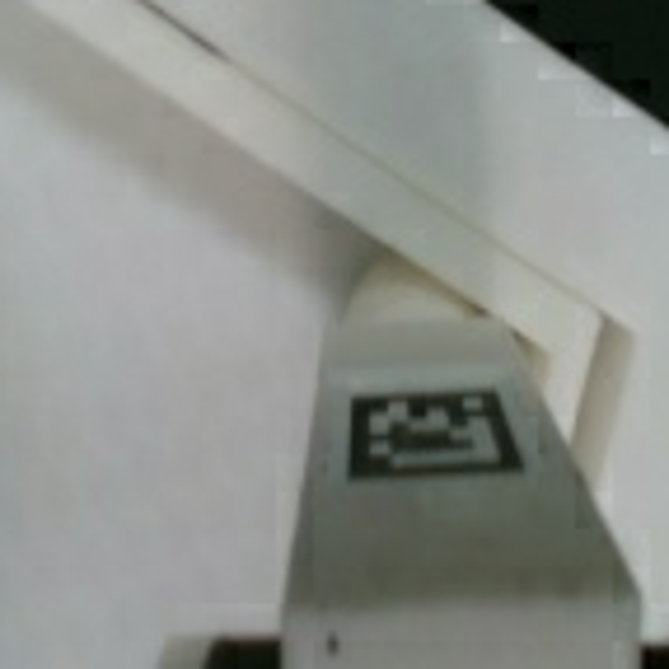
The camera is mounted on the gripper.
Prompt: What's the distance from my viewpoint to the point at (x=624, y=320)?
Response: 12.6 centimeters.

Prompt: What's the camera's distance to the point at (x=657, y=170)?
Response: 12.2 centimeters.

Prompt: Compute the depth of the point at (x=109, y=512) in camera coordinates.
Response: 16.5 centimeters.

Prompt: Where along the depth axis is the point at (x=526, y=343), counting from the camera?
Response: 13.0 centimeters.

